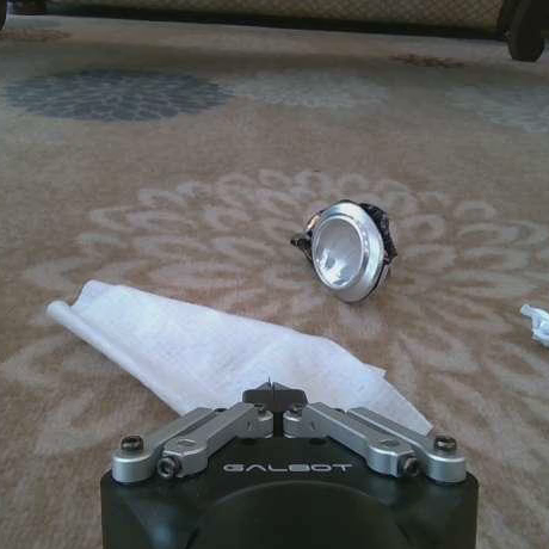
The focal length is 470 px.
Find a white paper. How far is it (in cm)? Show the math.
Pixel: (197, 355)
Edge pixels: (66, 327), (427, 420)
Size in the image = sqrt((427 - 66)**2 + (420 - 327)**2) = 373 px
Actual size ~ 20.2 cm
Distance = focal length * actual size / size in the image = 470 * 20.2 / 373 = 25.5 cm
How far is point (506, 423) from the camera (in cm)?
23.9
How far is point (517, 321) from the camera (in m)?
0.311
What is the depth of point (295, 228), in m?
0.405
